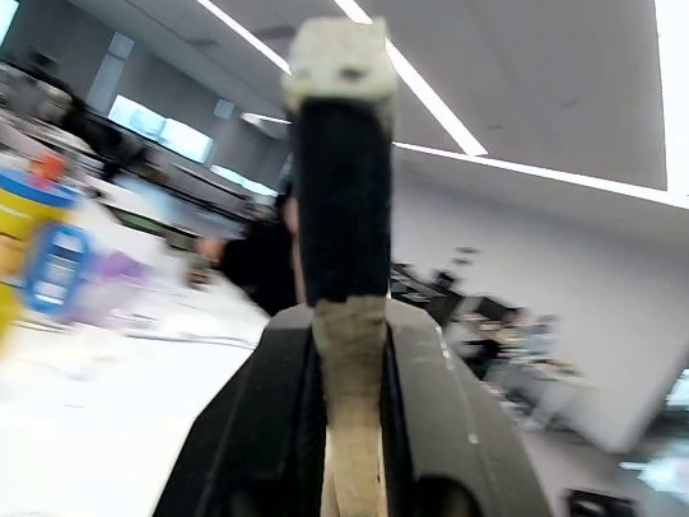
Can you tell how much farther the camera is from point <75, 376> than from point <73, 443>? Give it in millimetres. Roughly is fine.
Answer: 98
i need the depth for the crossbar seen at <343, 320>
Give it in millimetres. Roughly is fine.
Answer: 65
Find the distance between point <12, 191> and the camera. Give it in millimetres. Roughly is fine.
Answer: 393
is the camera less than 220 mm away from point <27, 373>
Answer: no
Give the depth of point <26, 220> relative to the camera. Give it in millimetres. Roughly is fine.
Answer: 399
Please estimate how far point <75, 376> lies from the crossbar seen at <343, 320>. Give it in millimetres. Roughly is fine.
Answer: 546
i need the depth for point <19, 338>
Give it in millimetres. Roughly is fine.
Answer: 499
